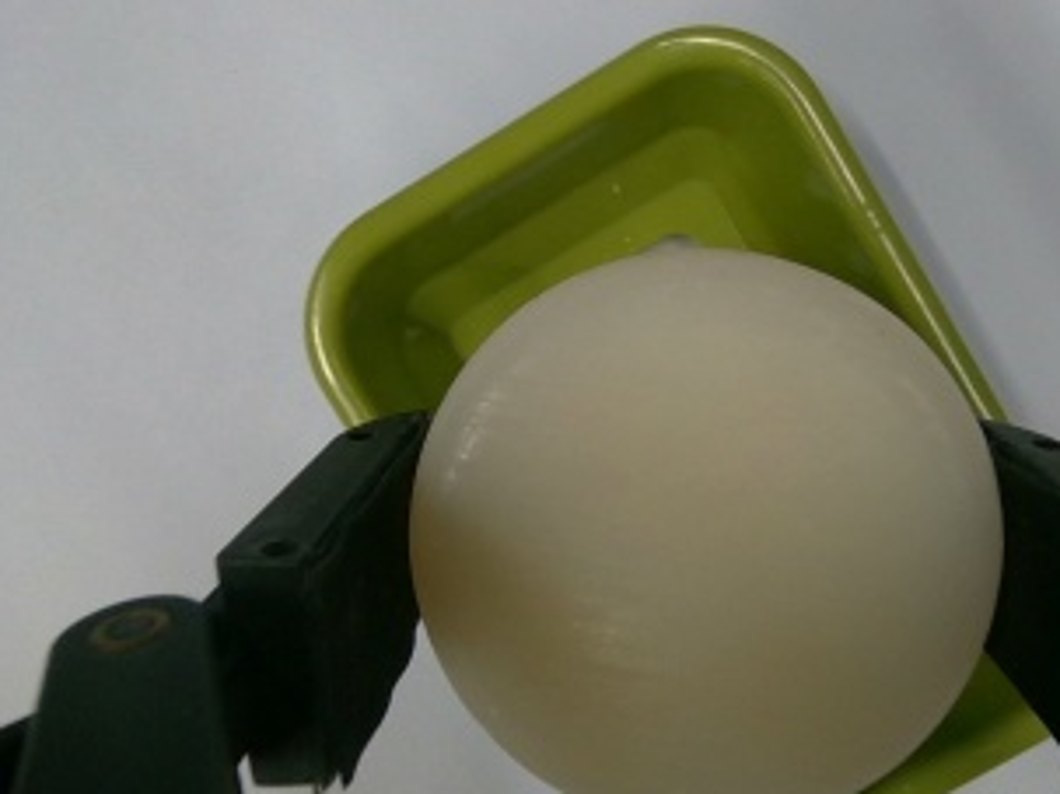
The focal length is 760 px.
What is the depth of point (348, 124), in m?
0.153
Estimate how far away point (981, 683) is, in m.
0.127
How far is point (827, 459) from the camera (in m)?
0.073
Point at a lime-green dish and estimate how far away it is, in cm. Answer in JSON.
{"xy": [690, 148], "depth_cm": 13.7}
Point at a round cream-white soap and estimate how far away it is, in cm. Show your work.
Location: (704, 522)
Edge pixels: (414, 535), (998, 535)
Apparent size = 998 - 414 = 584 px
Physical size ~ 6.0 cm
Distance = focal length * physical size / apparent size = 760 * 6.0 / 584 = 7.8 cm
